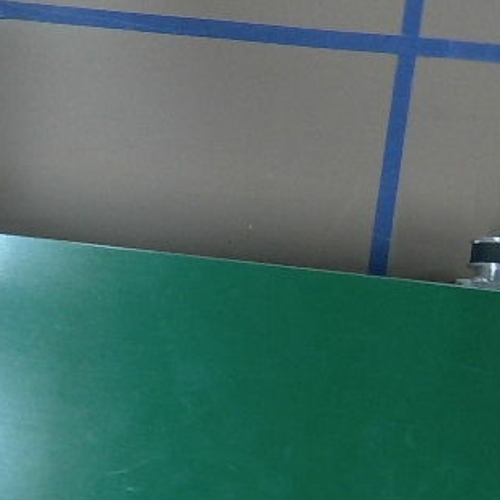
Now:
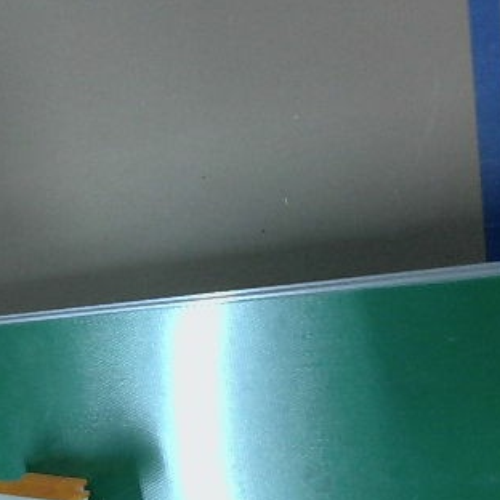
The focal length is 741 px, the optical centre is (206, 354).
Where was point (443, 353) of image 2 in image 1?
[355, 319]
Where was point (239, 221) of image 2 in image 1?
[214, 231]
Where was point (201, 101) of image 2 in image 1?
[208, 147]
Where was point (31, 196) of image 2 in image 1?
[60, 173]
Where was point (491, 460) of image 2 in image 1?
[368, 386]
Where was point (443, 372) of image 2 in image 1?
[353, 330]
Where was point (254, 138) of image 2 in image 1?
[238, 180]
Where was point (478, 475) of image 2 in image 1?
[359, 393]
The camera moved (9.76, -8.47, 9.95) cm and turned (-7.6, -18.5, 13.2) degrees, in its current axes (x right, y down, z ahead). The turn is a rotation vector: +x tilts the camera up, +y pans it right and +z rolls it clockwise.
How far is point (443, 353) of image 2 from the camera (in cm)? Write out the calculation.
Same point in image 1: (355, 319)
Lens distortion: small
With the camera's turn undone = (355, 319) rotated by (7.6, 18.5, -13.2) degrees = (609, 139)
Disparity in y = 139 − 353 = -214 px
Pixels from centre = 139 − 354 = -215 px
Depth = (focal length × move down − pixels from centre × move ahead) / disparity = (741 × (-8.47) − (-215) × 9.95) / (-214) = (-6276.27 − (-2139.25)) / (-214) = -4137.02 / (-214) = 19.3 cm
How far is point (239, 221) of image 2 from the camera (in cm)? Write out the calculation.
Same point in image 1: (214, 231)
Lens distortion: small
With the camera's turn undone = (214, 231) rotated by (7.6, 18.5, -13.2) degrees = (421, 90)
Disparity in x = 421 − 239 = 182 px
Pixels from centre = 421 − 206 = 215 px
Depth = (focal length × move right − pixels from centre × move ahead) / disparity = (741 × 9.76 − 215 × 9.95) / 182 = (7232.16 − 2139.25) / 182 = 5092.91 / 182 = 28.0 cm
